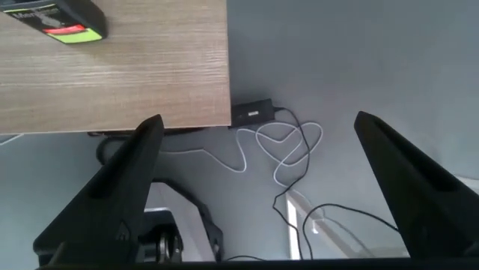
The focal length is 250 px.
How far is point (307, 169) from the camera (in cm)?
109.1
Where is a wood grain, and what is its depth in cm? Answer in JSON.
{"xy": [95, 85], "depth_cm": 32.9}
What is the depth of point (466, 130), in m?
1.127
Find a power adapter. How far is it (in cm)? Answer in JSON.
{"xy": [253, 112], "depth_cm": 103.5}
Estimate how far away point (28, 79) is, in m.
0.327
